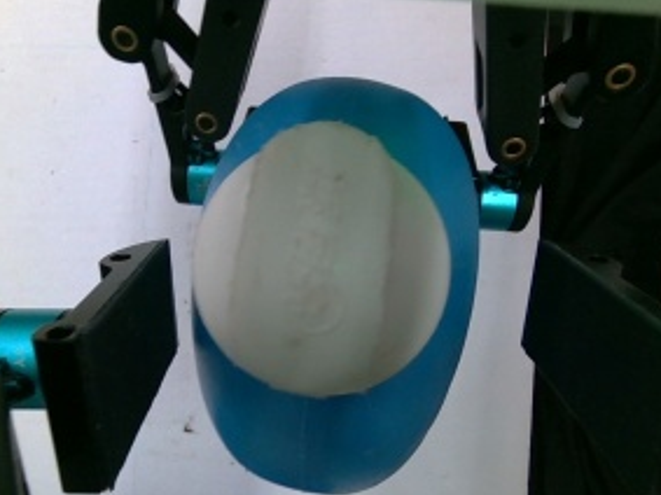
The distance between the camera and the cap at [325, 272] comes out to 2.4 inches.
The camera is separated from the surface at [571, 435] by 15.6 inches.
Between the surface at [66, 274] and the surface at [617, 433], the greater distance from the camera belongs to the surface at [66, 274].
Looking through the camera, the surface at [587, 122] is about 16.0 inches away.
